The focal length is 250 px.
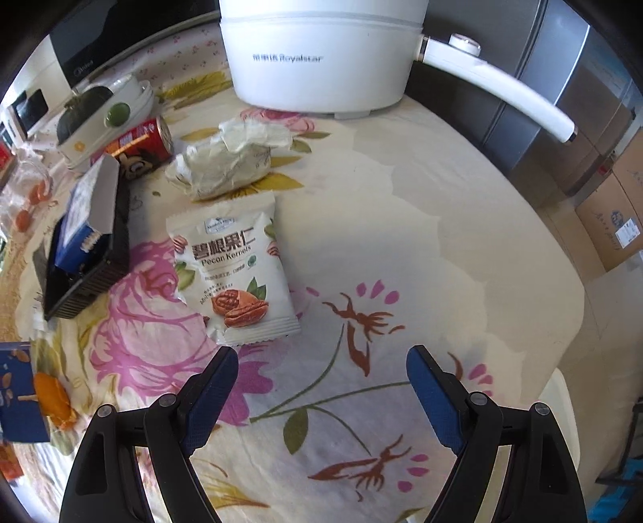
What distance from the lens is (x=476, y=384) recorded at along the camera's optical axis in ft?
0.40

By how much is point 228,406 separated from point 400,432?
0.10m

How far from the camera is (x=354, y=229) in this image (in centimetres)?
16.3

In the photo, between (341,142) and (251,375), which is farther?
(341,142)

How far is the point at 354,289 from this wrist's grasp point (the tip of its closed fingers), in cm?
4.1

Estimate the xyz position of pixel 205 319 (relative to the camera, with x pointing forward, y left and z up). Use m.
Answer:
(0.127, 0.065, -0.020)

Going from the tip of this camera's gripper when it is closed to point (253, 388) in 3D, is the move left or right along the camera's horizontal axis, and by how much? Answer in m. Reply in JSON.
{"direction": "left", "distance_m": 0.039}

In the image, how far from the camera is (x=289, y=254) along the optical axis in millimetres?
155

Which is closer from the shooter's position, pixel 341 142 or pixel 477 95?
pixel 341 142

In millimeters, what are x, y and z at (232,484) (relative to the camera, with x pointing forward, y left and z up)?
(100, 52, -116)

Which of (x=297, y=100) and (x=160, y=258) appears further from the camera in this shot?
(x=297, y=100)

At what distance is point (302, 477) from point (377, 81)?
1.028 feet

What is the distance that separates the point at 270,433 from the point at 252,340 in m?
0.05

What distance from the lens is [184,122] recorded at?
0.22 meters

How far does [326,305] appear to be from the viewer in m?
0.14

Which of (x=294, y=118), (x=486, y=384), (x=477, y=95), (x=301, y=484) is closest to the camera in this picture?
(x=301, y=484)

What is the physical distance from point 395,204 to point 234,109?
0.722 feet

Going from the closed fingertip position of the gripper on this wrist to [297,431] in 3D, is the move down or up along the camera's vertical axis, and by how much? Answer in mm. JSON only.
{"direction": "down", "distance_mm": 43}

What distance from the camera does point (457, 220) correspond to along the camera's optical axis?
0.555 ft

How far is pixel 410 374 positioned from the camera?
0.11 m

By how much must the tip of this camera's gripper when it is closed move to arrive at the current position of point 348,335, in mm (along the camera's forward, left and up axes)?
(7, -13, 7)

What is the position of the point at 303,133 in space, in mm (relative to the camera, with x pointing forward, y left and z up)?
(204, 19, 142)

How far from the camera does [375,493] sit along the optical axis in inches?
3.91

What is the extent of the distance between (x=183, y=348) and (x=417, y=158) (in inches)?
9.44

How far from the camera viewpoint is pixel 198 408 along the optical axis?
0.07 m

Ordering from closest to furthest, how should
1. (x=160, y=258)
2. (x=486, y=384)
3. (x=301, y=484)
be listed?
(x=301, y=484)
(x=486, y=384)
(x=160, y=258)

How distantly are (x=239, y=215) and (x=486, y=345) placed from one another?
18.2cm
